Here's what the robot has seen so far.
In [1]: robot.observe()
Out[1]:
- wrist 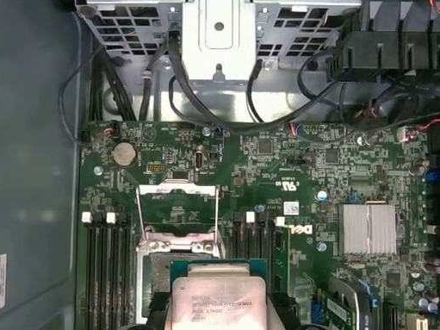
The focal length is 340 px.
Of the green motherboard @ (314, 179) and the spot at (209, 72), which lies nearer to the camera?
the spot at (209, 72)
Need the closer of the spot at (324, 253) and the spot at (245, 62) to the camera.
the spot at (245, 62)
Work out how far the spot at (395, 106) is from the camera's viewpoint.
0.316 meters
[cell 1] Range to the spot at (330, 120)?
0.318 meters
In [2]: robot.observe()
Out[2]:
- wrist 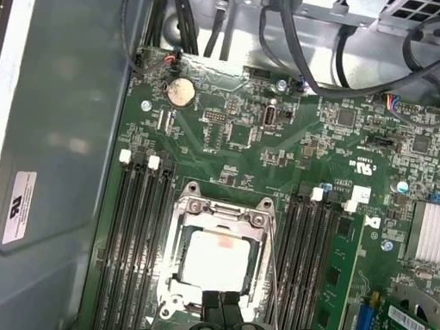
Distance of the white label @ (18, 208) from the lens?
0.137 meters
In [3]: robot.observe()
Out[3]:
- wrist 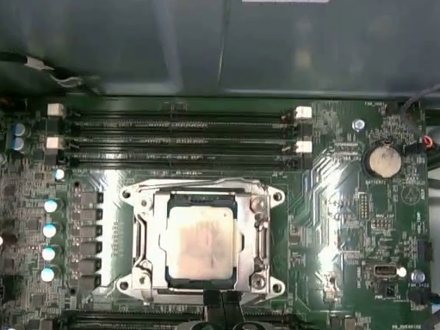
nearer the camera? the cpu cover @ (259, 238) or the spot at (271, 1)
the spot at (271, 1)
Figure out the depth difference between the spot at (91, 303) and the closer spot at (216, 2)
0.081 meters
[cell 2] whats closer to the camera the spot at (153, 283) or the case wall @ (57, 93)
the case wall @ (57, 93)
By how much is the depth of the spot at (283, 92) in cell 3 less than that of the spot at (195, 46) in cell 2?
0.048 meters
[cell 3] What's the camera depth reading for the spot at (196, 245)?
0.202 meters
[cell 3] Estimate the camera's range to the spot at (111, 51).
0.165 meters
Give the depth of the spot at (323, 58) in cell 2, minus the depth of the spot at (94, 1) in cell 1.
0.045 meters
